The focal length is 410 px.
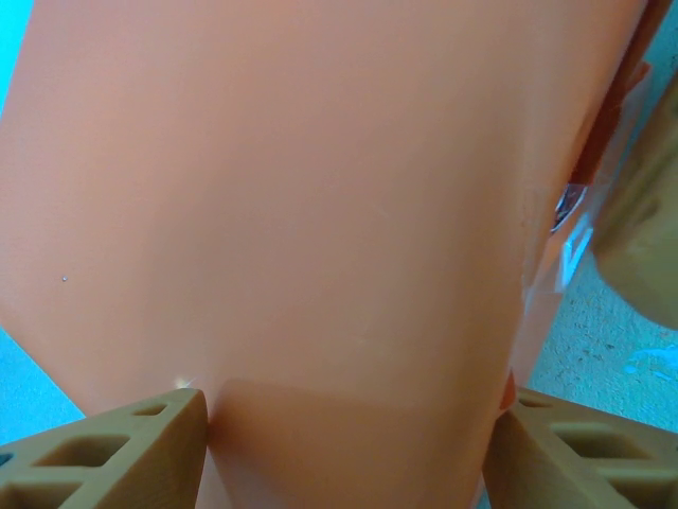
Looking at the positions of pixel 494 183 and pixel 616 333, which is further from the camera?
pixel 616 333

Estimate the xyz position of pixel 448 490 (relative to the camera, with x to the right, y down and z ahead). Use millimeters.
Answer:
(20, 41, 70)

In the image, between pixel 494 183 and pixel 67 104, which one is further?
pixel 67 104

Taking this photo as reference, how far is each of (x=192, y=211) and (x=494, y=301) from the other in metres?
0.075

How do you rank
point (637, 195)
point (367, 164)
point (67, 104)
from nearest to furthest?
point (637, 195) < point (367, 164) < point (67, 104)

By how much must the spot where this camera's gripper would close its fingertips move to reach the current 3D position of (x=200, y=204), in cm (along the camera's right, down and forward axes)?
(-3.4, -4.6, 1.0)

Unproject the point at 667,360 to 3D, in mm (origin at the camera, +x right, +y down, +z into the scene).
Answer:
(87, 28, 106)

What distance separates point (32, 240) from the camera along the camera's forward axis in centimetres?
14.2

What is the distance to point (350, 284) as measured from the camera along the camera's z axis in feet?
0.261

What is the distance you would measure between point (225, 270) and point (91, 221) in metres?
0.060

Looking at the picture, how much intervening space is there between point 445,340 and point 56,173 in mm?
141

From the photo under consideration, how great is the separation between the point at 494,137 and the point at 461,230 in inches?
0.67

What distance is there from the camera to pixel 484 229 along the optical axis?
0.069 m

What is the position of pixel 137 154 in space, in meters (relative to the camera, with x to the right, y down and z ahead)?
(-0.058, -0.029, 0.121)

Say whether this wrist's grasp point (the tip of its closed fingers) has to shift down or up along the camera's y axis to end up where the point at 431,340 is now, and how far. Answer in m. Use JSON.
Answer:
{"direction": "up", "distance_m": 0.019}

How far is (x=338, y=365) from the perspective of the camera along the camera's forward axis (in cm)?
7.8

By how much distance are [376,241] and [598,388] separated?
0.275 ft

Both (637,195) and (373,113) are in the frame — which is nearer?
(637,195)

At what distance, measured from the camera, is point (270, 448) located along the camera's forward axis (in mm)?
83

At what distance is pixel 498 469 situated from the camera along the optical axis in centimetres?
8.0

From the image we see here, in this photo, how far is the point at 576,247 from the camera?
0.117 metres

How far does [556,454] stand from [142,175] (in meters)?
0.117

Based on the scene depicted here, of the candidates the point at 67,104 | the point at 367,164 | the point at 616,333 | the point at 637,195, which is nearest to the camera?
the point at 637,195

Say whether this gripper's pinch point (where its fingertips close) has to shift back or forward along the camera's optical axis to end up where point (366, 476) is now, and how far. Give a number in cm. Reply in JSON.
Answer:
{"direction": "back", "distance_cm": 2.1}

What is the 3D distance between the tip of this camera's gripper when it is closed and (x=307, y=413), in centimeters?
1.5

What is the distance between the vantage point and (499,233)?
0.068 metres

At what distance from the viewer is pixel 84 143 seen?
13.6cm
